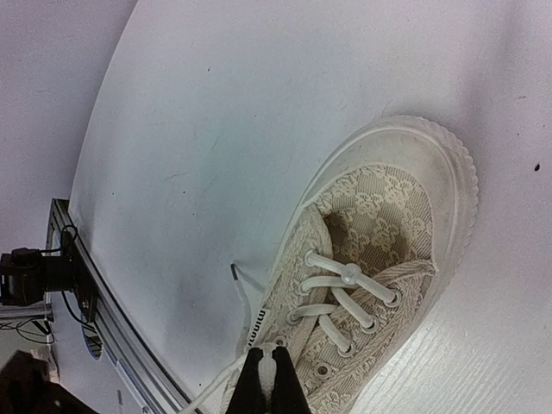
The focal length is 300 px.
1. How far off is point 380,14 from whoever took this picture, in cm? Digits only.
17.9
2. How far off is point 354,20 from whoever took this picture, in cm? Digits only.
19.2
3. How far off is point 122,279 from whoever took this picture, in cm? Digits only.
36.7
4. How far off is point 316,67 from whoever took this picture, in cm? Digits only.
21.0
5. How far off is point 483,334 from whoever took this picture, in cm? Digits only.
13.2
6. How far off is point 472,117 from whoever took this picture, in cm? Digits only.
14.4
